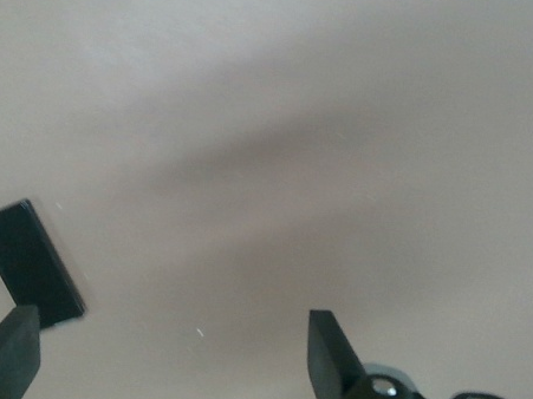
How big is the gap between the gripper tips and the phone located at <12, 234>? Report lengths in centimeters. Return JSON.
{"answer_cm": 42.3}
